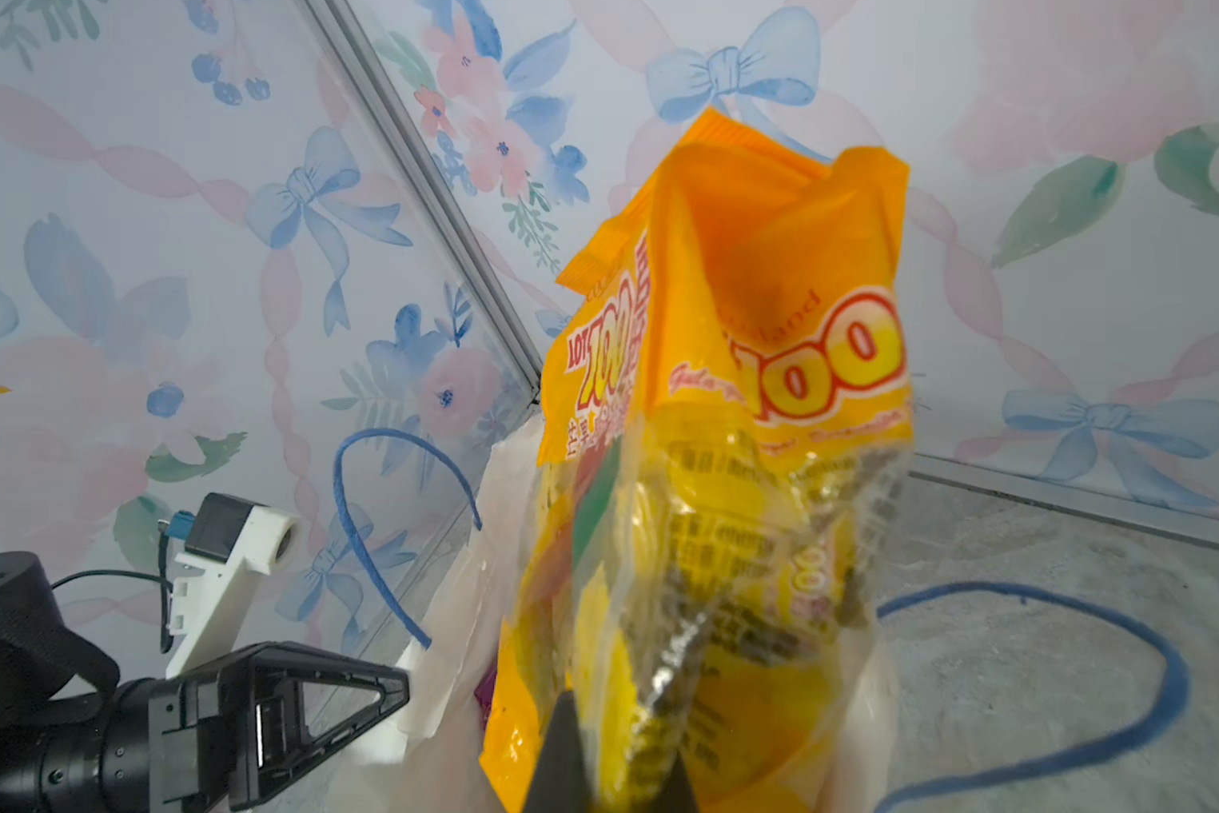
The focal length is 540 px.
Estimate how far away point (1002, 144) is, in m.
0.360
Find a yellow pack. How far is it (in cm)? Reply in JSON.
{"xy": [727, 381], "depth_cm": 8.0}
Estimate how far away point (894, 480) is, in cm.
8.1
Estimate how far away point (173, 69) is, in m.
0.476
